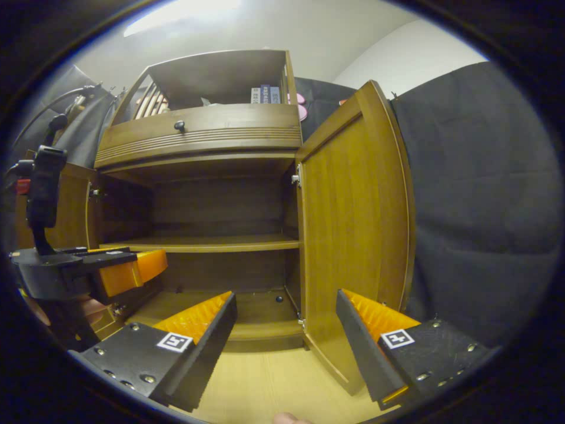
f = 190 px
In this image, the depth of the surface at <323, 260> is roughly 307 mm.
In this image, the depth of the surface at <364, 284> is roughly 191 mm.
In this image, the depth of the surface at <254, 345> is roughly 401 mm.
